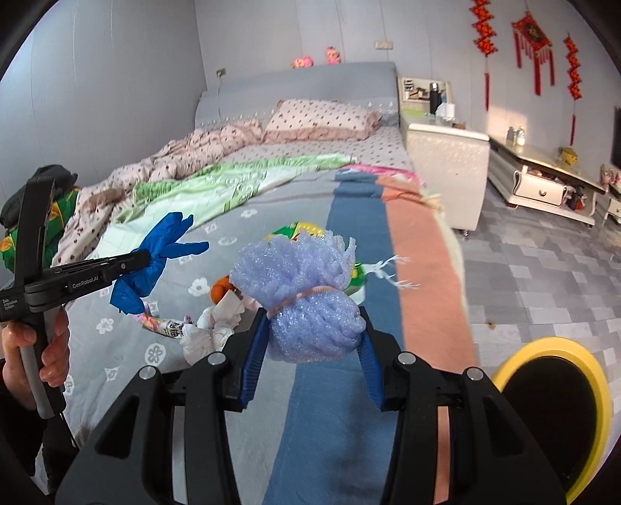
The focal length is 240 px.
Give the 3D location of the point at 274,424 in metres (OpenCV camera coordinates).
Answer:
(-0.041, 0.187, 0.209)

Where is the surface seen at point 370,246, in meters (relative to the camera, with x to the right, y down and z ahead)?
(0.106, -0.011, 0.418)

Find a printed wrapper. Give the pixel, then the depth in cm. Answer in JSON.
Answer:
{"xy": [163, 324], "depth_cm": 30.8}

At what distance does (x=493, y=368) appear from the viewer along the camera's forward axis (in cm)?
59.9

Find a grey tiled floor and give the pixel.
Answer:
[543,280]

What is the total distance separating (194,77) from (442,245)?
282.7 cm

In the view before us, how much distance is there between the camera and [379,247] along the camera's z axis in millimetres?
409

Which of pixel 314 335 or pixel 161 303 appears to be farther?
pixel 161 303

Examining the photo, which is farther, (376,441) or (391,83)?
(391,83)

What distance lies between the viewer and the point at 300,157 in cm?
117.0

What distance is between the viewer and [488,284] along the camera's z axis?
2.963 feet

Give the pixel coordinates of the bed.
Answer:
(362,259)

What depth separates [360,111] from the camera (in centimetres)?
144.2

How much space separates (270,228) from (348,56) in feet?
6.78

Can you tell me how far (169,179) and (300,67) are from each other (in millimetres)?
1609

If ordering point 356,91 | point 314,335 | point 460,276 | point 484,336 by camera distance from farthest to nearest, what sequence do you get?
point 356,91
point 484,336
point 460,276
point 314,335

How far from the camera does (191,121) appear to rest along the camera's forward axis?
2018mm

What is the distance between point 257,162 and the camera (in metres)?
1.12

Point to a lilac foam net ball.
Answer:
(307,299)

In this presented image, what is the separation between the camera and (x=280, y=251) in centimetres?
10.7

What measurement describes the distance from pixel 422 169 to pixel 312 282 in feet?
3.88
